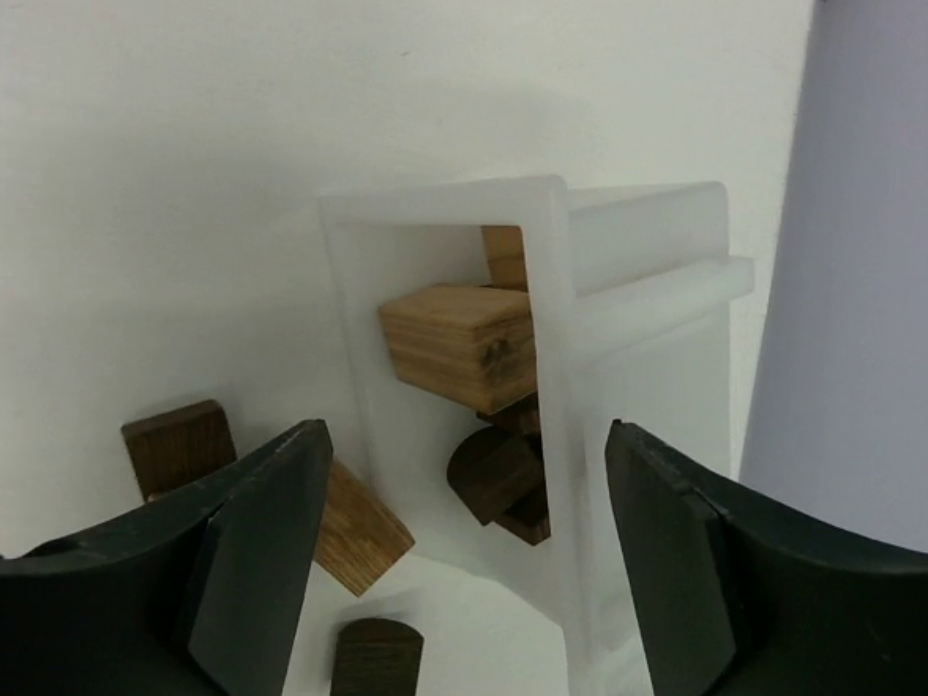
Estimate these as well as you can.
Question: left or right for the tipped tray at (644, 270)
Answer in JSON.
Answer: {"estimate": "right"}

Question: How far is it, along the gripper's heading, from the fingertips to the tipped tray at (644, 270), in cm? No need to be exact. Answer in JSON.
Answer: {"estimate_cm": 4}

